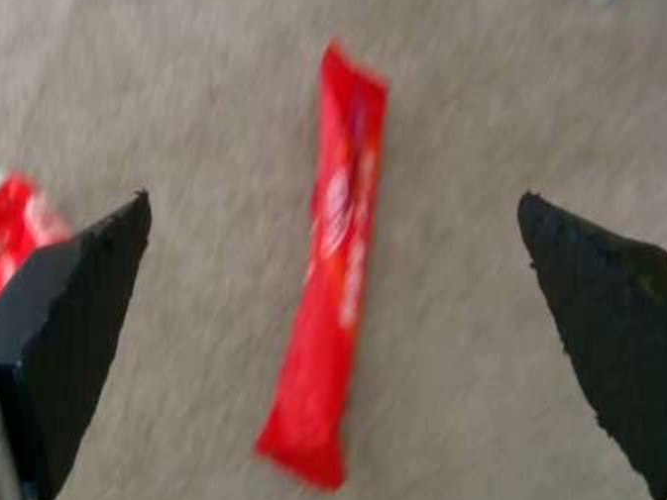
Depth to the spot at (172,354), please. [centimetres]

Seen from the camera, the spot at (172,354) lies at a depth of 30.6 cm.

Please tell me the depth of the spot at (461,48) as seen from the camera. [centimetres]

In camera coordinates, the spot at (461,48) has a depth of 38.0 cm.

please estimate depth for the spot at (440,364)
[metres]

The spot at (440,364) lies at roughly 0.281 m from the camera.

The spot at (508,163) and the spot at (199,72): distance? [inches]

The straight-line distance between the spot at (508,163) and the spot at (199,72) is 10.4 in.

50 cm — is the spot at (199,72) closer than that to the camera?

yep

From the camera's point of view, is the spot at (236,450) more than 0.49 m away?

nope

